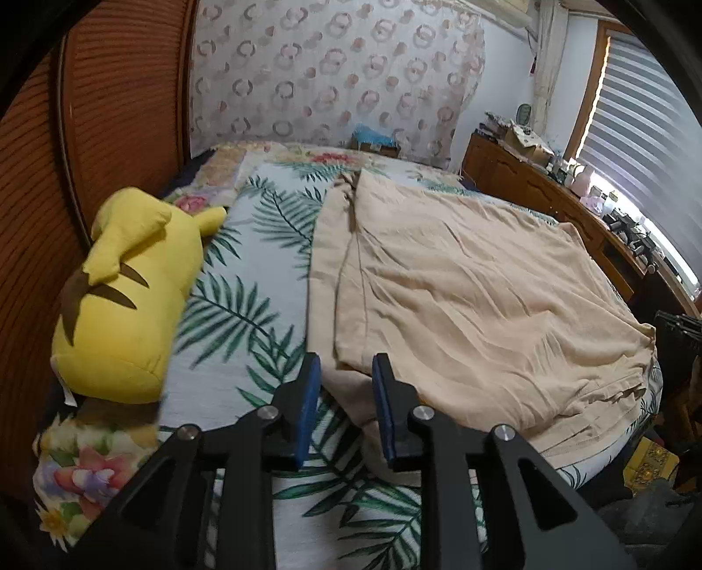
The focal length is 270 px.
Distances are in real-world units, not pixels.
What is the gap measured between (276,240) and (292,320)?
9.2cm

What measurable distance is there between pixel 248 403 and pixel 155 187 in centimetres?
102.3

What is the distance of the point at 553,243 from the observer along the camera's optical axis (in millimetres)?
352

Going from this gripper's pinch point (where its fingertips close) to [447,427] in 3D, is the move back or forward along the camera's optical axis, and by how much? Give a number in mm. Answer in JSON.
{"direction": "back", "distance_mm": 62}

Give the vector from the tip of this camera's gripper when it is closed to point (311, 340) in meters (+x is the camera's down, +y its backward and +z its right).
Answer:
(-0.004, -0.034, -0.023)

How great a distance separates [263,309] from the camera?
7.03 inches

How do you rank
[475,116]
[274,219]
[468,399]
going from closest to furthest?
1. [468,399]
2. [274,219]
3. [475,116]

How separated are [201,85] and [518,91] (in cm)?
266.9

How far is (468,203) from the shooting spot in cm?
37.1

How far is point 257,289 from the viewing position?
19.0cm

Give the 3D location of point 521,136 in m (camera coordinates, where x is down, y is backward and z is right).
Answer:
(-1.101, -1.387, 1.234)

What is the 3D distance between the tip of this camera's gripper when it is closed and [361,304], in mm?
60

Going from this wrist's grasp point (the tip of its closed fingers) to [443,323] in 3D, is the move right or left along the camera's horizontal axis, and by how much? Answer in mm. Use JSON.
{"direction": "right", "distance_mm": 65}

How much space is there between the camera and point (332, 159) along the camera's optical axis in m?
1.20

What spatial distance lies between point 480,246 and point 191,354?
284 millimetres

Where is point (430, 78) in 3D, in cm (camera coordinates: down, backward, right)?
(-165.3, -153.9, 64.0)

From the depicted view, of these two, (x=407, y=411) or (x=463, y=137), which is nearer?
(x=407, y=411)

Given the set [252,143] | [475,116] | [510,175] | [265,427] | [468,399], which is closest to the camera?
[265,427]

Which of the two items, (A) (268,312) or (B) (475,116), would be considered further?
(B) (475,116)

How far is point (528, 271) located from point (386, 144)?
1.86 metres

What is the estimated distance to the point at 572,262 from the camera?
32.4 cm

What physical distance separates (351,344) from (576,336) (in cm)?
22.2

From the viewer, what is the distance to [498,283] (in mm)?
210

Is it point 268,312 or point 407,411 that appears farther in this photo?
point 268,312

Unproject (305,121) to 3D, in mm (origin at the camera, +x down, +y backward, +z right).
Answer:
(-1281, -1730, -325)

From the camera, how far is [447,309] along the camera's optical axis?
0.605 ft

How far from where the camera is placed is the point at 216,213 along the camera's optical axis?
20.90 inches
